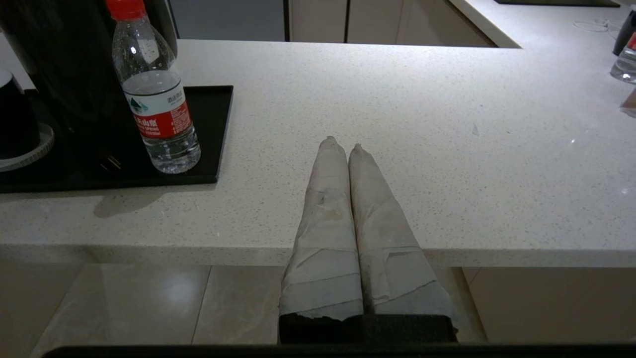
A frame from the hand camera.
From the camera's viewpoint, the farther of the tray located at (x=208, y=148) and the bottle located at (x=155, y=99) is the tray.
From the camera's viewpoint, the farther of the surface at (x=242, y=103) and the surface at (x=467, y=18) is the surface at (x=467, y=18).
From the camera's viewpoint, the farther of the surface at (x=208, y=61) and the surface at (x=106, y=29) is the surface at (x=208, y=61).
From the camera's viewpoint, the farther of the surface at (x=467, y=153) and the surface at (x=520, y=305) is the surface at (x=520, y=305).
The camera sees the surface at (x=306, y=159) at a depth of 44.3 cm.
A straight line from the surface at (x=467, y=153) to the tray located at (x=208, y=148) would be 37.6 cm long.
